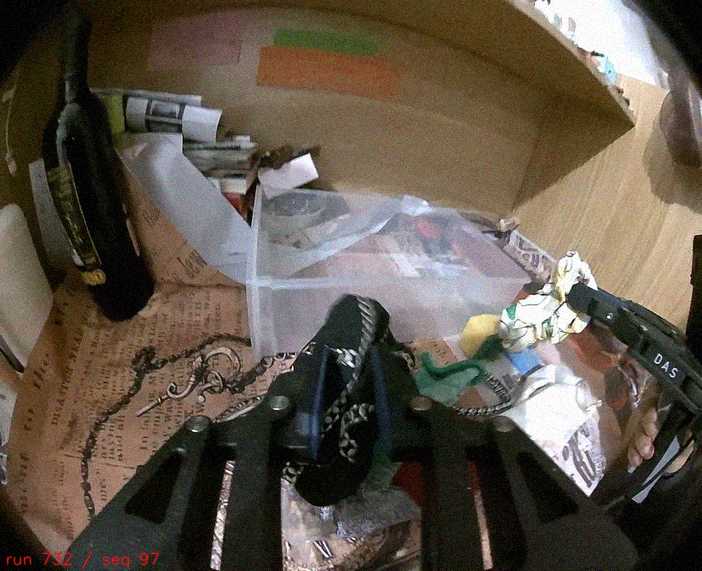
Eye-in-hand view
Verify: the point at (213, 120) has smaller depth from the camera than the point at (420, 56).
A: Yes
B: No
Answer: A: Yes
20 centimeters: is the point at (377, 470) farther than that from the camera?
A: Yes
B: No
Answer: B: No
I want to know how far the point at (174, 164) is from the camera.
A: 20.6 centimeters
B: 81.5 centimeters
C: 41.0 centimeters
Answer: A: 20.6 centimeters
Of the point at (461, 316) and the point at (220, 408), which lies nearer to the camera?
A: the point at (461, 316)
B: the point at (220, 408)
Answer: B: the point at (220, 408)
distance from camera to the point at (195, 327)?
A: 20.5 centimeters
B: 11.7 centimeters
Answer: A: 20.5 centimeters
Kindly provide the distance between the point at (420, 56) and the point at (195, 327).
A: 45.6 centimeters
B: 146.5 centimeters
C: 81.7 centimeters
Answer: A: 45.6 centimeters
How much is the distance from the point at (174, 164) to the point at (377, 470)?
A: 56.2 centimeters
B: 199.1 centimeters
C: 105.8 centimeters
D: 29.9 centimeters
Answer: D: 29.9 centimeters
